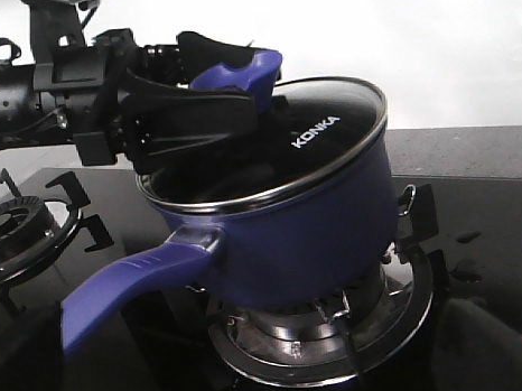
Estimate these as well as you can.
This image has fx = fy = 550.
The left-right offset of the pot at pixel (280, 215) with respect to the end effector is 0.014 m to the right.
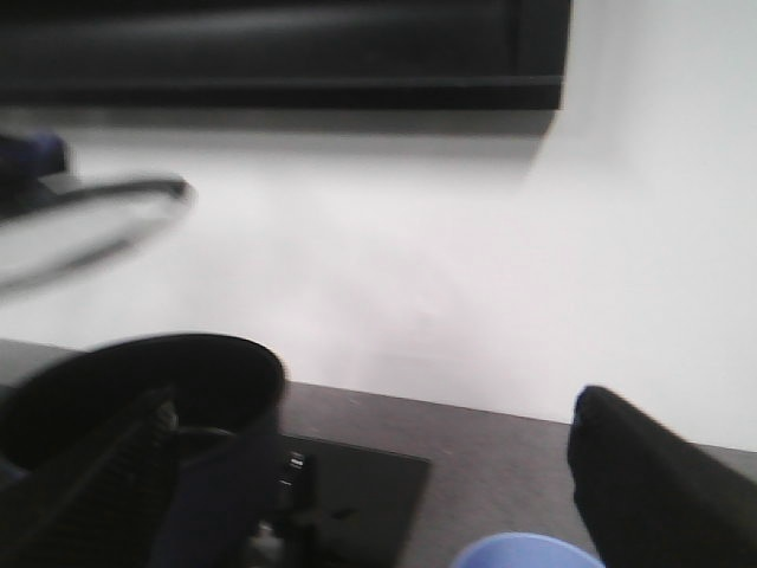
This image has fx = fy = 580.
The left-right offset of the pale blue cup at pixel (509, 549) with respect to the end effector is 0.068 m to the right.
